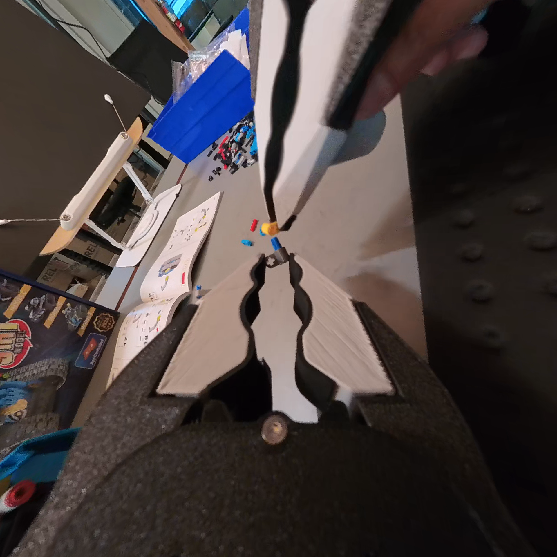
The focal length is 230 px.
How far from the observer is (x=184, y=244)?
371 mm

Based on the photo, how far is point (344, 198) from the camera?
0.21 meters

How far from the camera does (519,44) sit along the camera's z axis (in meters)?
0.15

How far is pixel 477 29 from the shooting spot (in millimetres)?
115

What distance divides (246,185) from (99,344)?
0.36 meters

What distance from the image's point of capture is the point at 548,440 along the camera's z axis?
0.08 meters

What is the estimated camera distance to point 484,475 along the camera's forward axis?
0.05 meters

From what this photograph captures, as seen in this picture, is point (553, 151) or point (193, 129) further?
point (193, 129)

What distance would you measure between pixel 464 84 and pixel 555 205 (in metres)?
0.12

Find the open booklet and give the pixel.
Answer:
(180,259)

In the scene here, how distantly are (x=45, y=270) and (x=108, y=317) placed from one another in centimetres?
445.2

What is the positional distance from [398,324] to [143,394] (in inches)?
5.21

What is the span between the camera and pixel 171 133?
54.3cm

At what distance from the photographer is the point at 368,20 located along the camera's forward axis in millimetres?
71

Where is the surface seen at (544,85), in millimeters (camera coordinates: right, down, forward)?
(147, -107, 129)

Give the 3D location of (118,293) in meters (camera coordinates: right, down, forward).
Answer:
(-0.331, 0.031, 0.483)

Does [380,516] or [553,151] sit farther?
[553,151]

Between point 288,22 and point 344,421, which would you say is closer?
point 344,421
